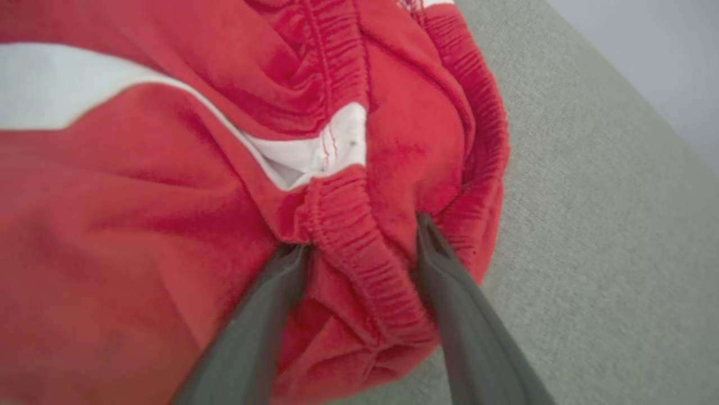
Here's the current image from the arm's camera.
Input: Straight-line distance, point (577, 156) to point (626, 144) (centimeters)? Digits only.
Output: 5.1
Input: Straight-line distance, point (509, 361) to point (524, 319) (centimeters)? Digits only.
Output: 6.0
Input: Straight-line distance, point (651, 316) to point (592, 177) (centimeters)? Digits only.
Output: 7.6
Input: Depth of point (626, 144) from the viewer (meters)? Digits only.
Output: 0.153
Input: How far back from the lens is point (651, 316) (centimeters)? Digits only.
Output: 12.7
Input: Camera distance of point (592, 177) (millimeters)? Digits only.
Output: 135
